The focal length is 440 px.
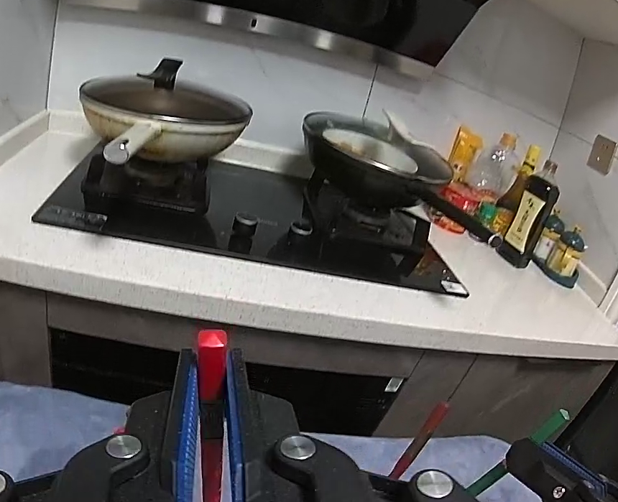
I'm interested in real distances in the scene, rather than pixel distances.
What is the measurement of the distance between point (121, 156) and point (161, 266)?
0.190m

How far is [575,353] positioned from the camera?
0.801m

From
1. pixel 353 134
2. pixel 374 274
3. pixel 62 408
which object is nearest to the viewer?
pixel 62 408

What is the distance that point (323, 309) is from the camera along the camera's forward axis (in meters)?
0.623

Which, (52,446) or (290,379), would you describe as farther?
(290,379)

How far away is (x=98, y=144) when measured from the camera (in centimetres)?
92.9

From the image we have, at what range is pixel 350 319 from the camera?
2.063ft

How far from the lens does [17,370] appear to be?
1.966ft

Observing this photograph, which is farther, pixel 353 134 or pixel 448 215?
pixel 353 134

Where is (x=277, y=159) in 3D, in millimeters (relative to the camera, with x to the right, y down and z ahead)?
(-76, -229, 1087)

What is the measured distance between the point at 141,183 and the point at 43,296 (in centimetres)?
29.8

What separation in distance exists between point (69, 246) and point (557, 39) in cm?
137.3

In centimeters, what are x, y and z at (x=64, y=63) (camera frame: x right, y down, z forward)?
(-57.3, -46.5, 88.5)

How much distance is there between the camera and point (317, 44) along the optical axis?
3.073 ft

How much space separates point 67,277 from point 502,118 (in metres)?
1.179

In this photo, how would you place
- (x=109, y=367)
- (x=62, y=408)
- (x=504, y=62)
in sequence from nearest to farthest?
1. (x=62, y=408)
2. (x=109, y=367)
3. (x=504, y=62)

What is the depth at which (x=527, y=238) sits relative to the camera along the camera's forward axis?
3.272ft

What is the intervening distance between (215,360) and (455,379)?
75.5cm

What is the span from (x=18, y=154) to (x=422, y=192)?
2.653ft

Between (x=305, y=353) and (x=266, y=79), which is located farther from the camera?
(x=266, y=79)

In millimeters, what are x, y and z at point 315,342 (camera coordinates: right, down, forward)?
(13, 137, 654)

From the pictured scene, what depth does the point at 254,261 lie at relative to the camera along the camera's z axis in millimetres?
675

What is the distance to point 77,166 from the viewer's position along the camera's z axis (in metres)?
0.778
